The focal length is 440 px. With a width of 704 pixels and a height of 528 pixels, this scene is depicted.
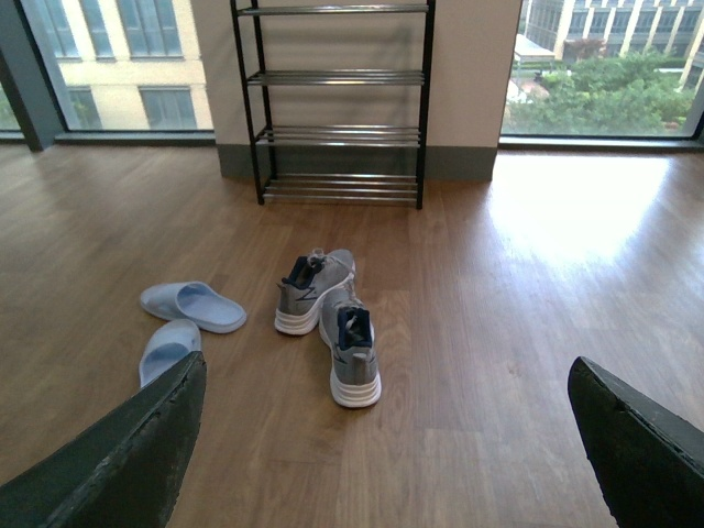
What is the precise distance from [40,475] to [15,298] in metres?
1.201

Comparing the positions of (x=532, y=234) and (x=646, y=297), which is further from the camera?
(x=532, y=234)

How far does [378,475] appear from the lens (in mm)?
640

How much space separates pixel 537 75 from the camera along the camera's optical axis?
175.3cm

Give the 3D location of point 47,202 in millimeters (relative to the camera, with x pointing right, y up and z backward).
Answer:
(-1022, 224, -1457)

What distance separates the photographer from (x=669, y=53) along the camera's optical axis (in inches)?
65.38

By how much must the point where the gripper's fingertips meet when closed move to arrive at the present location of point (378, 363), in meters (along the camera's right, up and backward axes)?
(0.042, -0.153, -0.719)

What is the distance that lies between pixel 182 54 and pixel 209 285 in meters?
1.245

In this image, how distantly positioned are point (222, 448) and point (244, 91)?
1095mm

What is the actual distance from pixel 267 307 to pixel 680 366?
31.93 inches

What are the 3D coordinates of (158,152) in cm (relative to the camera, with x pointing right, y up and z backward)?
(-84.1, 51.0, -189.6)

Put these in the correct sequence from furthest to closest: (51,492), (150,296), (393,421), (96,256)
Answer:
(96,256), (150,296), (393,421), (51,492)

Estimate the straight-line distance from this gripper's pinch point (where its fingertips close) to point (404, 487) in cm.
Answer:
60.2

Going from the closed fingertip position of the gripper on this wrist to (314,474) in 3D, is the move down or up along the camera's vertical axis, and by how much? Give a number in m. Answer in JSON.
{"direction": "down", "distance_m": 0.280}

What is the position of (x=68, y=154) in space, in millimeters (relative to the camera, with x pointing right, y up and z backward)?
(-1230, 499, -1882)

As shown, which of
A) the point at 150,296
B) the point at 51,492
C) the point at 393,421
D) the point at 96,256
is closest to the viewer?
the point at 51,492

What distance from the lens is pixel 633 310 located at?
94.1 cm

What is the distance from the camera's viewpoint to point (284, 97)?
1435 millimetres

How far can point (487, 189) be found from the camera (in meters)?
1.497

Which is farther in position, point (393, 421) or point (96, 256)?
point (96, 256)

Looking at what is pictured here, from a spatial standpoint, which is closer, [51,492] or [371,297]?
[51,492]

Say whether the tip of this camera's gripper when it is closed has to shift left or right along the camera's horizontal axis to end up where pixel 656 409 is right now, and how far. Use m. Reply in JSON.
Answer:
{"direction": "right", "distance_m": 0.048}

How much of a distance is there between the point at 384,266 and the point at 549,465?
22.95 inches

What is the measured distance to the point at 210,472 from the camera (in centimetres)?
64.7

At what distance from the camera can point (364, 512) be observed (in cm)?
59.6

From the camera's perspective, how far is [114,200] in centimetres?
146.9

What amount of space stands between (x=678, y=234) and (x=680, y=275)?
8.85 inches
